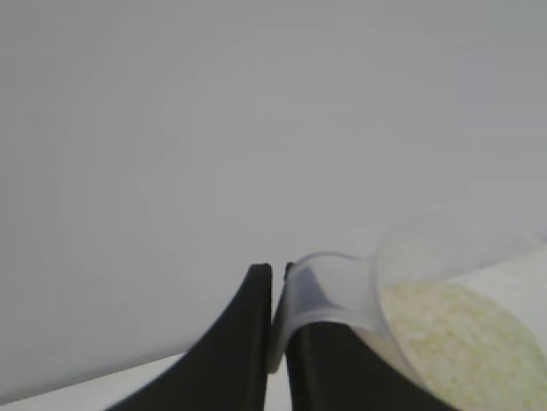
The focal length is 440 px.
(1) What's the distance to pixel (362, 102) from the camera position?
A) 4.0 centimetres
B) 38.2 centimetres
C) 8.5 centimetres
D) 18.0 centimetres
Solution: B)
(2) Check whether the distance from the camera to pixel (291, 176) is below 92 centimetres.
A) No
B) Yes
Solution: B)
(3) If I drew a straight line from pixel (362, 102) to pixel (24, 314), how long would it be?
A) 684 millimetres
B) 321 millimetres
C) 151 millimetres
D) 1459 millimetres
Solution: B)
